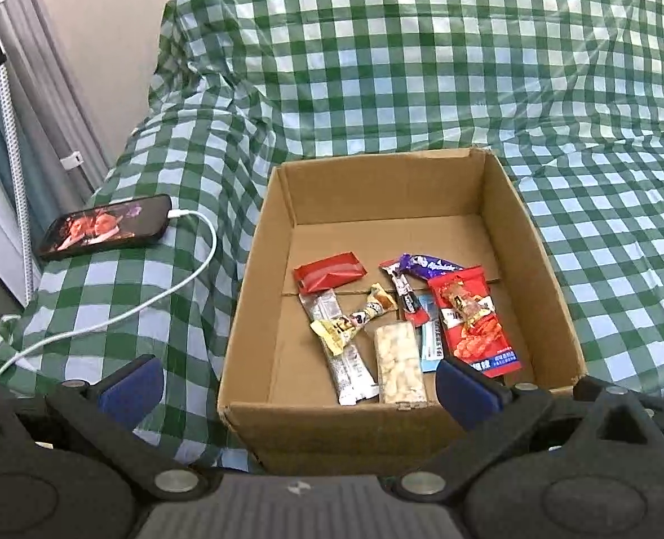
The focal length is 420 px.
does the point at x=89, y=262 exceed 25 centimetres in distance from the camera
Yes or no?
yes
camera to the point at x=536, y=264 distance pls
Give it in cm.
36.2 centimetres
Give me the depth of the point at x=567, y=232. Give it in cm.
53.4 centimetres
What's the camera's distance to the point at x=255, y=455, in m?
0.333 metres
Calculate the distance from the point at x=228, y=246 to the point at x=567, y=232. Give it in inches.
18.8 inches
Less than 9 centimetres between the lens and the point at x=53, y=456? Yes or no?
yes
